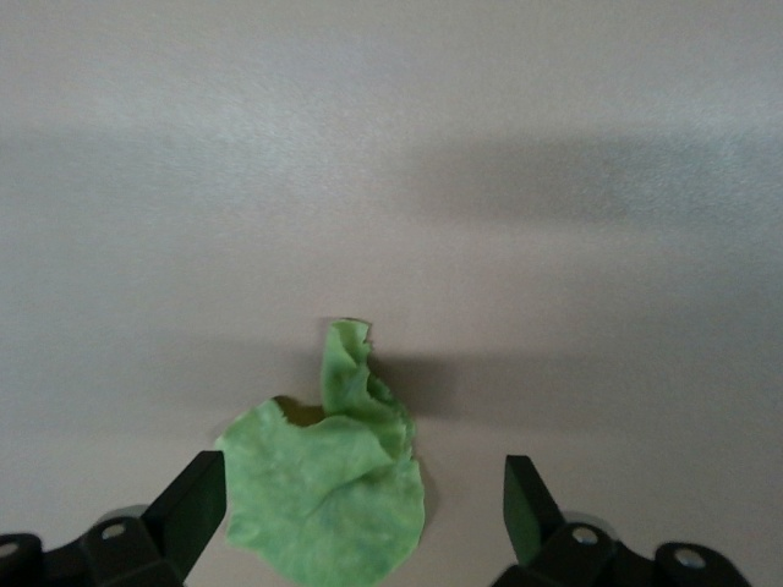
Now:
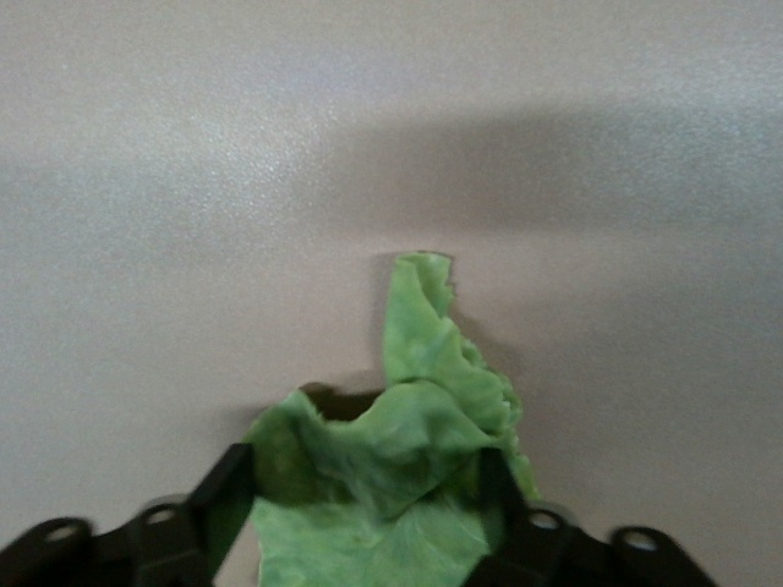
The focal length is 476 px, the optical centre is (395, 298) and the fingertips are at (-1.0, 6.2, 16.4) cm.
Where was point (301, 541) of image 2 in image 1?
[258, 504]
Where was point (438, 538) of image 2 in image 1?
[353, 515]
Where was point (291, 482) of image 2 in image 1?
[253, 463]
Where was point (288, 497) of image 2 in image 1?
[250, 473]
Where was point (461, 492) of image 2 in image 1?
[366, 482]
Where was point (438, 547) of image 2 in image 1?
[352, 521]
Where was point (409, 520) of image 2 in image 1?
[333, 500]
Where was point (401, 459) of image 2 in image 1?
[329, 464]
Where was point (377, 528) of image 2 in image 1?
[310, 503]
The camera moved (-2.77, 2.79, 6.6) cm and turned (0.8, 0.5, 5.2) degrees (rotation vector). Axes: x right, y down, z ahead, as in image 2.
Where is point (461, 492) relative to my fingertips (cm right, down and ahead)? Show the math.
Match in image 1: (366, 482)
Lens distortion: small
Corrected for the turn = (366, 482) rotated by (-0.8, -0.5, -5.2) degrees = (379, 492)
Shift in x = 379 - 461 = -82 px
Pixels from centre = 379 - 395 = -16 px
Depth = (focal length * move right - pixels from centre * move ahead) / shift = (476 * (-2.77) - (-16) * 6.6) / (-82) = (-1318.52 - (-105.6)) / (-82) = -1212.92 / (-82) = 14.8 cm
Right of the camera = (x - centre x) * depth / focal length = (461 - 395) * 14.8 / 476 = 2.1 cm
Down from the camera = (y - centre y) * depth / focal length = (492 - 298) * 14.8 / 476 = 6.0 cm
Offset = (right, down, depth) - fingertips = (2.1, 6.0, 14.8) - (-1.0, 6.2, 16.4) = (3.1, -0.2, -1.6) cm
Would closing now pinch that exact spot? maybe
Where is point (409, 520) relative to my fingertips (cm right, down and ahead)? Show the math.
Match in image 1: (333, 500)
Lens distortion: small
Corrected for the turn = (333, 500) rotated by (-0.8, -0.5, -5.2) degrees = (347, 513)
Shift in x = 347 - 409 = -62 px
Pixels from centre = 347 - 395 = -48 px
Depth = (focal length * move right - pixels from centre * move ahead) / shift = (476 * (-2.77) - (-48) * 6.6) / (-62) = (-1318.52 - (-316.8)) / (-62) = -1001.72 / (-62) = 16.2 cm
Right of the camera = (x - centre x) * depth / focal length = (409 - 395) * 16.2 / 476 = 0.5 cm
Down from the camera = (y - centre y) * depth / focal length = (520 - 298) * 16.2 / 476 = 7.6 cm
Offset = (right, down, depth) - fingertips = (0.5, 7.6, 16.2) - (-1.0, 6.2, 16.4) = (1.5, 1.4, -0.2) cm
Would closing now pinch that exact spot? maybe
